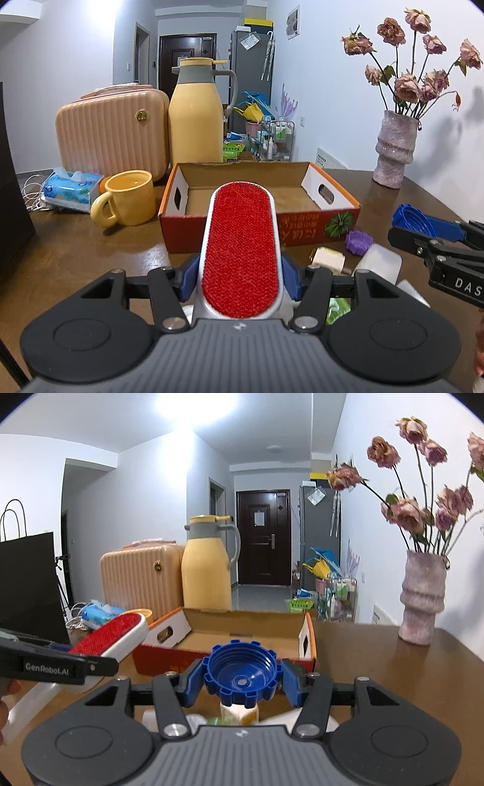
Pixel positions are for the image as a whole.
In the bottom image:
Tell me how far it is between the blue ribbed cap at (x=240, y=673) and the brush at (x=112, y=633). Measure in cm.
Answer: 15.8 centimetres
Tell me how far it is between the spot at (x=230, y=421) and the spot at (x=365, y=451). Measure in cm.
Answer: 204.1 centimetres
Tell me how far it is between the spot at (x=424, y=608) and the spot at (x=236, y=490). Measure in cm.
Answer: 484.9 centimetres
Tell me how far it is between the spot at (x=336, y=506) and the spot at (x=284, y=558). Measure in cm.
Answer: 204.6 centimetres
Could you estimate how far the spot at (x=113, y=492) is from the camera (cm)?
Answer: 281.3 centimetres
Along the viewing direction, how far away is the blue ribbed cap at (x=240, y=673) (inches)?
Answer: 5.5 inches
